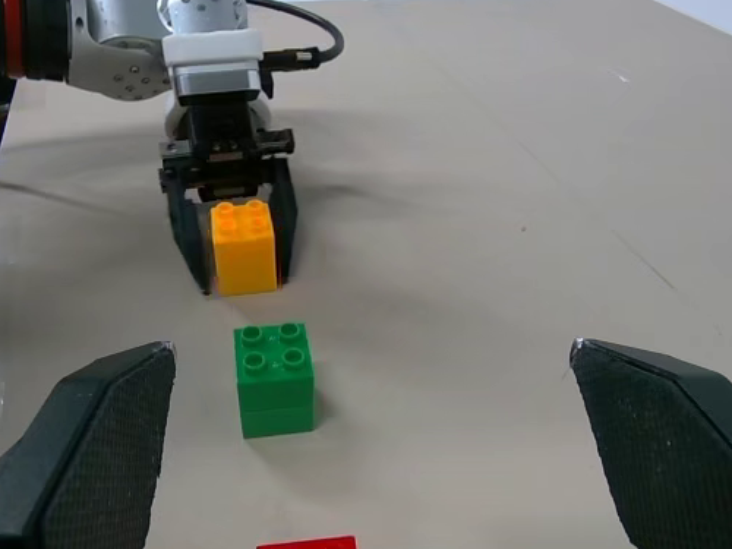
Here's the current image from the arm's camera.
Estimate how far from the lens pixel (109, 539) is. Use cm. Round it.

6 centimeters

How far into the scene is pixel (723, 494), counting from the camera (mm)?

67 millimeters

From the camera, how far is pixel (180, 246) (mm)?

302 millimeters

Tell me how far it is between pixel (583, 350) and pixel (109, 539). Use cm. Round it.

8 centimeters

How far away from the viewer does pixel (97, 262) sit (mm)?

313 millimeters

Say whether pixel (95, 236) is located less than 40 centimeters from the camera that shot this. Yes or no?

yes

